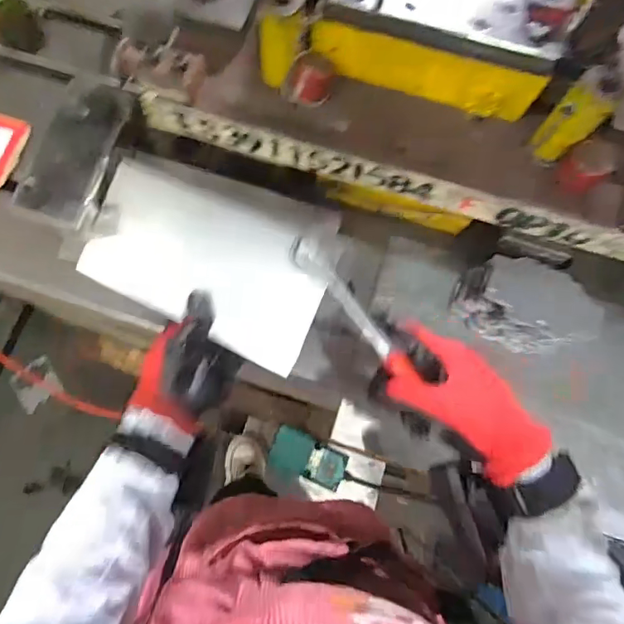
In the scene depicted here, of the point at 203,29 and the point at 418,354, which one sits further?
the point at 203,29

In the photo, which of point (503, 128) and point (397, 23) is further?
point (503, 128)

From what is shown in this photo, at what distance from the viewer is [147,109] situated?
514 mm

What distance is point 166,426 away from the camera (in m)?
0.411

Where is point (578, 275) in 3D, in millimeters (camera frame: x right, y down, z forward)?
(356, -54, 666)

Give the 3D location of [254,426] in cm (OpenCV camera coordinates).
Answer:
(-16.4, 30.9, 136.5)

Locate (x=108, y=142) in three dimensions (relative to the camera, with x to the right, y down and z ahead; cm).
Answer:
(-21.6, -18.1, 48.2)

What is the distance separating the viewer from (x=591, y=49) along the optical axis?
19.30 inches

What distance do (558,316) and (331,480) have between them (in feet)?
2.843

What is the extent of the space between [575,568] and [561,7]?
18.71 inches

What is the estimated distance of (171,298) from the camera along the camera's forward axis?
470mm

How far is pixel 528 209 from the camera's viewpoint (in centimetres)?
51.6

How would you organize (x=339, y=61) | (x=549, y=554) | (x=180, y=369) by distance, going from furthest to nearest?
(x=339, y=61) > (x=180, y=369) > (x=549, y=554)

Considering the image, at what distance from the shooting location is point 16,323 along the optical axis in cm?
145.9

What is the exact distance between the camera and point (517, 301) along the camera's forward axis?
55.2 centimetres

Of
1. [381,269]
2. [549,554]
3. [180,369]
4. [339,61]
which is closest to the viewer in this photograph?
[549,554]

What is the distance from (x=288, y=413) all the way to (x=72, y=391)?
81.6 centimetres

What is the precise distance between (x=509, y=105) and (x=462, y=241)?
0.180 meters

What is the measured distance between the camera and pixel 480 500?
0.376 metres

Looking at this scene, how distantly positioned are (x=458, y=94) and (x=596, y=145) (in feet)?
0.468

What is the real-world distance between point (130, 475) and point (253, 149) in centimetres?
35.2

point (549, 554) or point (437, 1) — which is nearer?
point (549, 554)

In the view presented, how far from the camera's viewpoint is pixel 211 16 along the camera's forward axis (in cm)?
50.3
